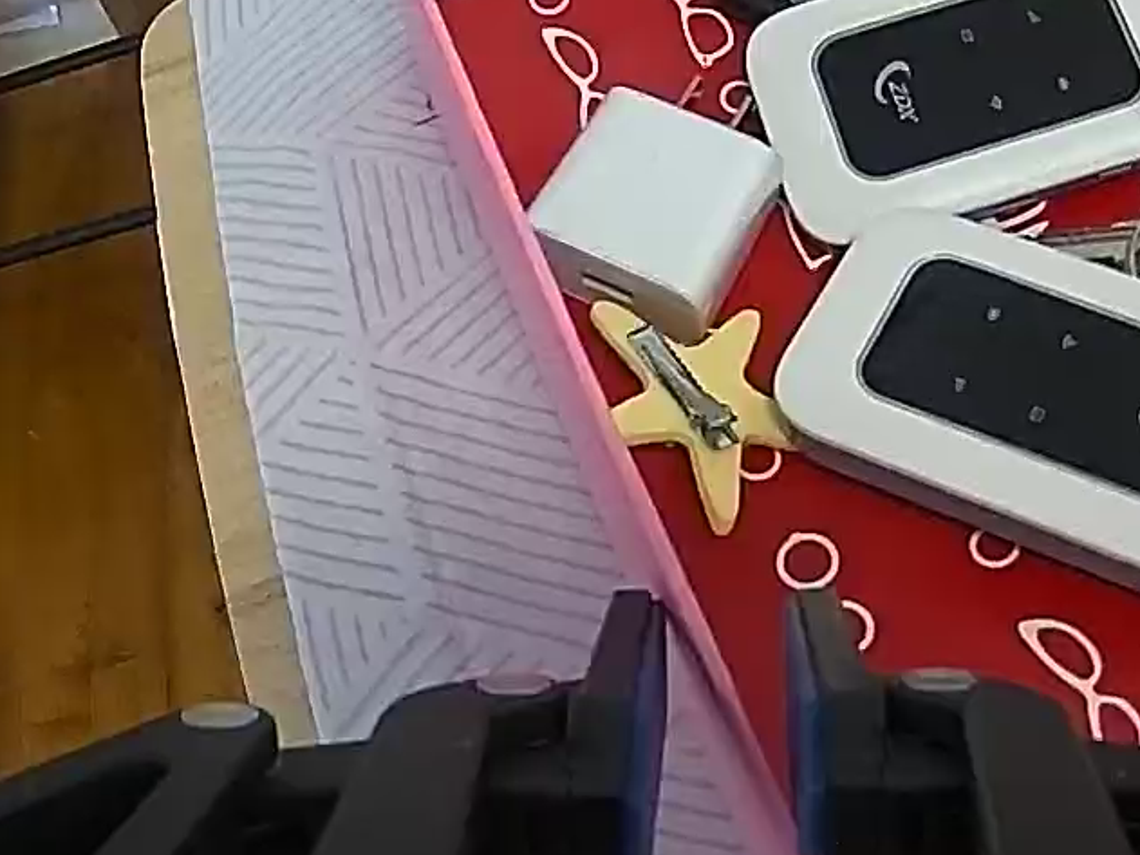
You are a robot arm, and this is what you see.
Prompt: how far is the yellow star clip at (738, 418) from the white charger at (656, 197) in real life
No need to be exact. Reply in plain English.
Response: I'd say 49 millimetres.

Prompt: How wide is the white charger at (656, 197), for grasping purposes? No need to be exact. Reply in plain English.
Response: 42 millimetres

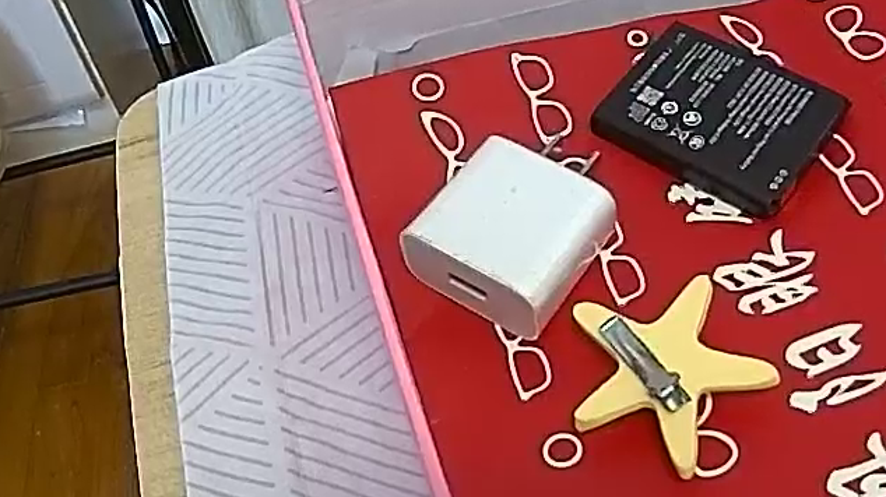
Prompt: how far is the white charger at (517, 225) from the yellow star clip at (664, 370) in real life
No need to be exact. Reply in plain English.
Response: I'd say 54 millimetres.

